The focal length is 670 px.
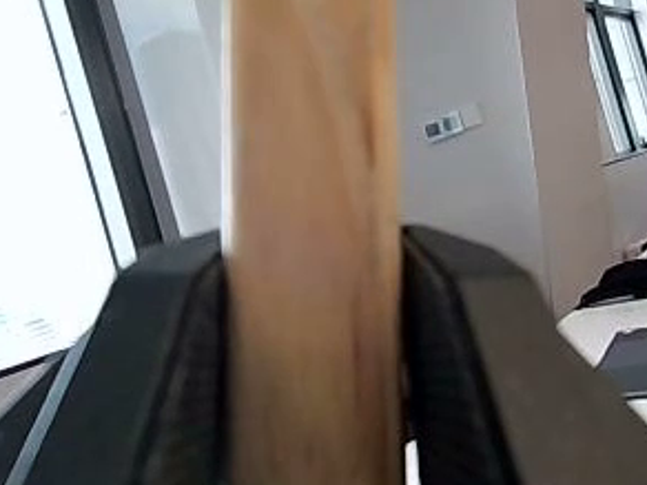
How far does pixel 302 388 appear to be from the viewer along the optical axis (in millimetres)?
85

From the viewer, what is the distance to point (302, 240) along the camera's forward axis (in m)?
0.085

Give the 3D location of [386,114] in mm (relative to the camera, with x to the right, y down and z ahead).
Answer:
(8, -17, 88)

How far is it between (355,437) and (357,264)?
0.070 ft

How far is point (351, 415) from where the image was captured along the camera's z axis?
0.277 feet

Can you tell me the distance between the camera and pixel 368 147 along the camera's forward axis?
8.4cm

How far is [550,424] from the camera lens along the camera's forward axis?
0.064 metres

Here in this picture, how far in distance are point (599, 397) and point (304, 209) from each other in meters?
0.039

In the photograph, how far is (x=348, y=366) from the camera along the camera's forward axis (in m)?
0.084

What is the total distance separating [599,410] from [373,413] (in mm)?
28

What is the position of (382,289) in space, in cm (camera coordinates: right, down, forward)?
(0.7, 0.6, 8.5)

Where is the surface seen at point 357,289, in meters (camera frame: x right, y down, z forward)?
(0.004, 0.006, 0.084)

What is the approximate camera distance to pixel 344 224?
84mm

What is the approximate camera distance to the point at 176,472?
0.067 meters

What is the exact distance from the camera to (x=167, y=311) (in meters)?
0.074

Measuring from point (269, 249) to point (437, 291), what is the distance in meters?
0.022
